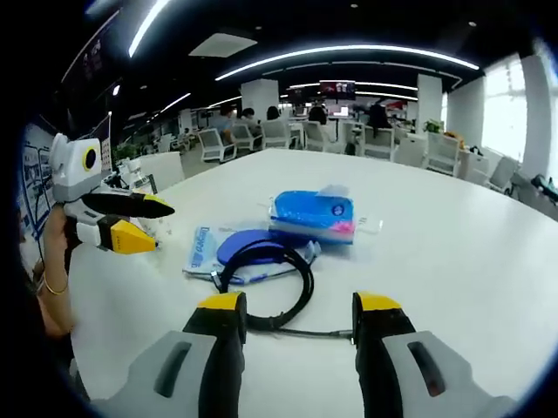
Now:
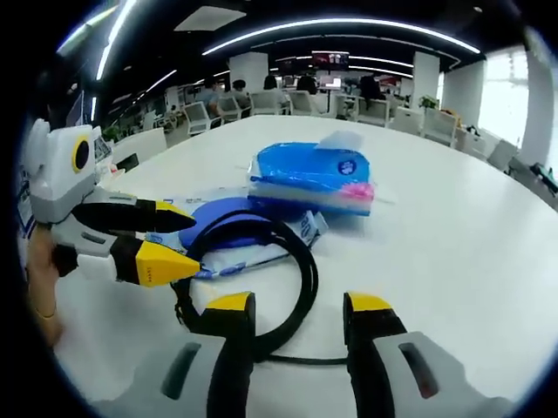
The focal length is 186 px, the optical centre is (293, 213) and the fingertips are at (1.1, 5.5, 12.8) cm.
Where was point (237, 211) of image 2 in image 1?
[261, 240]
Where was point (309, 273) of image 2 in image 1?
[308, 282]
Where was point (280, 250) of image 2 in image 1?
[290, 266]
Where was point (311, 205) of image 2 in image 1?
[312, 237]
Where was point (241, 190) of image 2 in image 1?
[262, 224]
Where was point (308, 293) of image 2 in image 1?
[306, 293]
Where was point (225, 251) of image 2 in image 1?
[251, 266]
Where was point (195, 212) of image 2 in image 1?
[227, 240]
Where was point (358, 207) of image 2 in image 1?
[344, 239]
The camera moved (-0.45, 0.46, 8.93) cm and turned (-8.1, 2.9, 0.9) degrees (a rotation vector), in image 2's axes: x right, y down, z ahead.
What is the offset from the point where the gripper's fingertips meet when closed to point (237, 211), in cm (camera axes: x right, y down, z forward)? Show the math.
Same point in image 1: (261, 240)
Lens distortion: small
Corrected for the turn = (261, 240) rotated by (8.1, -2.9, -0.9) degrees = (252, 214)
Parallax in x = 252 − 237 = 15 px
Pixels from centre = 252 − 293 = -41 px
Depth = (focal length × move right − pixels from centre × move ahead) ÷ parallax = (186 × (-0.45) − (-41) × 8.93) ÷ 15 = (-83.7 − (-366.13)) ÷ 15 = 282.43 ÷ 15 = 18.8 cm
Right of the camera ≈ -5.9 cm
Down from the camera ≈ -0.2 cm
Offset = (right, down, depth) − fingertips = (-5.9, -0.2, 18.8) − (1.1, 5.5, 12.8) = (-7.0, -5.7, 6.0) cm
Between the fingers? no
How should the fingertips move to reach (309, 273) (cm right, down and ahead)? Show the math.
Same point in image 1: (308, 282)
Lens distortion: too large to triangulate
Depth by eye ≈ 14.3 cm
Right of the camera ≈ 1.3 cm
Down from the camera ≈ 4.9 cm
Offset = (right, down, depth) − fingertips = (1.3, 4.9, 14.3) − (1.1, 5.5, 12.8) = (0.2, -0.6, 1.5) cm
Between the fingers? no
